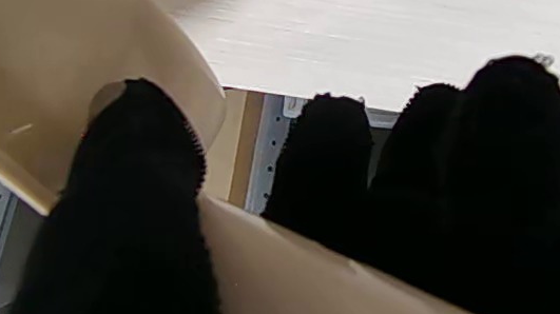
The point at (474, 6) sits 23 cm from the camera.
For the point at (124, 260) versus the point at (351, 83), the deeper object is the point at (351, 83).
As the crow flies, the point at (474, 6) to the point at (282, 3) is 8 cm.
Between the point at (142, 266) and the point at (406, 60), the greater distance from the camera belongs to the point at (406, 60).
